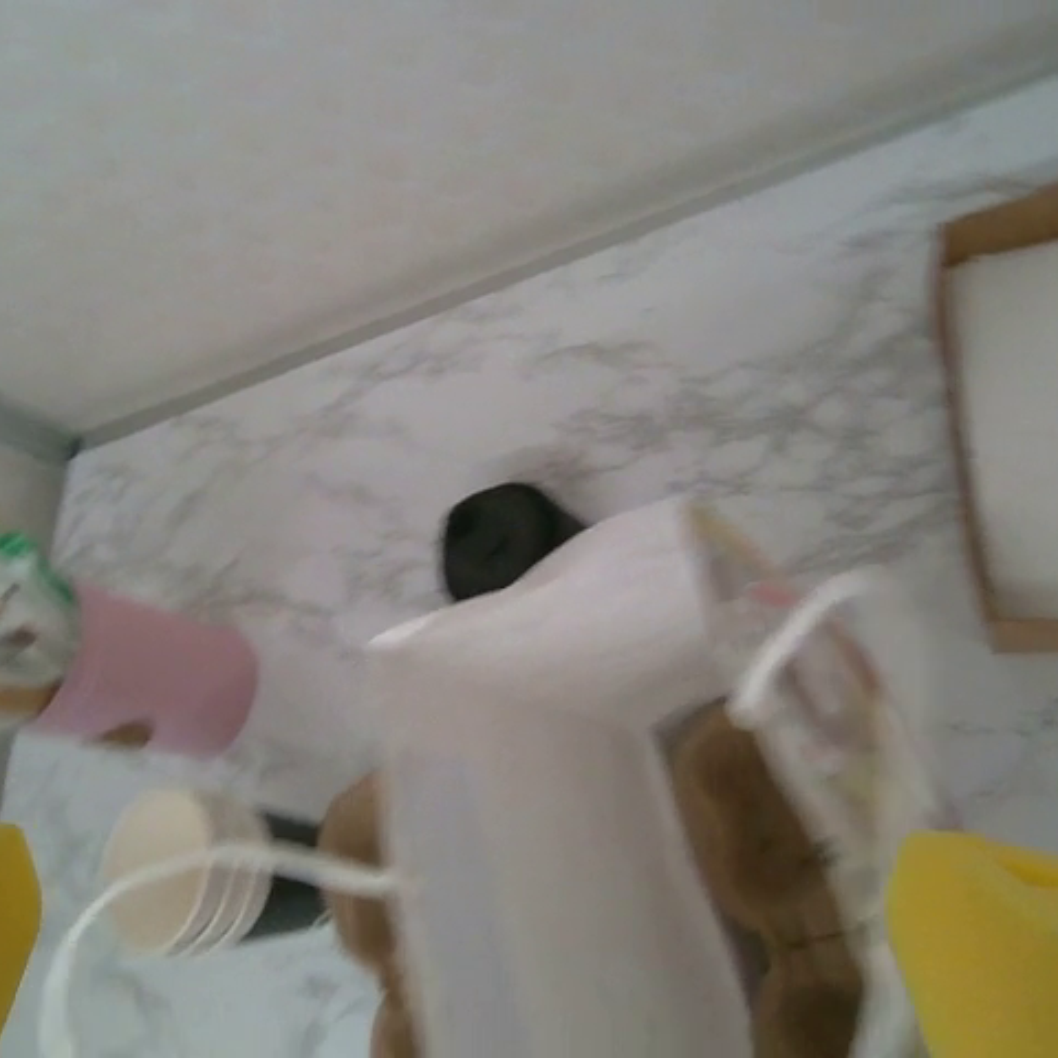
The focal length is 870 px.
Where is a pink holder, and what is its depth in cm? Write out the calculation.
Location: (159, 682)
Opposite edges: (134, 743), (171, 613)
Apparent size = sqrt((171 - 134)^2 + (743 - 613)^2) = 135 px
Real size ≈ 9.4 cm
Depth = focal length * real size / apparent size = 870 * 9.4 / 135 = 60.6 cm
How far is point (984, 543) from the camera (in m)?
0.404
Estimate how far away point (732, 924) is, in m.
0.380
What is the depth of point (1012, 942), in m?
0.073
